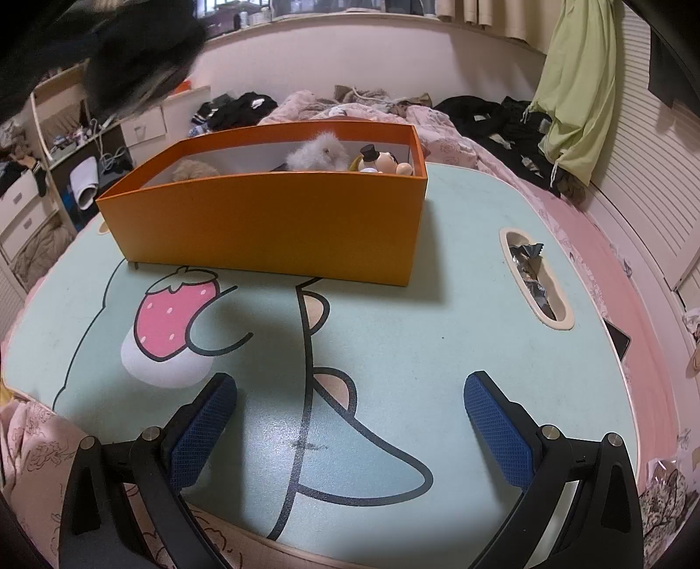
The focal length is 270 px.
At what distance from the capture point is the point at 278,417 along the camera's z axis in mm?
121

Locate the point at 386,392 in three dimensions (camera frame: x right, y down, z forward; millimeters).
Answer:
(20, 45, 128)

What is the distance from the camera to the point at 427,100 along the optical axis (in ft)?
3.03

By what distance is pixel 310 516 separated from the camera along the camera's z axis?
8.8cm

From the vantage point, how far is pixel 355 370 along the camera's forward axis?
5.39 inches

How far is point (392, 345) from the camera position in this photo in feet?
0.48

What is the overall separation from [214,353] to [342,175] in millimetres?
120

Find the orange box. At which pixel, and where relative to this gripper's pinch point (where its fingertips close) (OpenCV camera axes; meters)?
(271, 219), offset (-0.043, -0.084, 0.016)

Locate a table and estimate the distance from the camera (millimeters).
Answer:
(438,350), 141 millimeters

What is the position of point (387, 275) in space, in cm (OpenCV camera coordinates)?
(2.6, -1.7, 16.7)

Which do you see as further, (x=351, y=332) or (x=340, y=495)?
(x=351, y=332)

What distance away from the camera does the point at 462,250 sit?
19.8 cm

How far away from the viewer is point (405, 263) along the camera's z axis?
15.7cm

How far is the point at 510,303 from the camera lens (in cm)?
16.0

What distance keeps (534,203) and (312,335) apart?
2.293ft

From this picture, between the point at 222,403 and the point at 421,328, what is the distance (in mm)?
113

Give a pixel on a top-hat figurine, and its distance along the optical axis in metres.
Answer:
[381, 162], 0.182 metres

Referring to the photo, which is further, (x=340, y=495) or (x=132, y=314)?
(x=132, y=314)

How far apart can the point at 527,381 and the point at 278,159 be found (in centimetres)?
27.6

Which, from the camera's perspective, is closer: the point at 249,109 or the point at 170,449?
the point at 170,449

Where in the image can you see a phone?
(617,342)
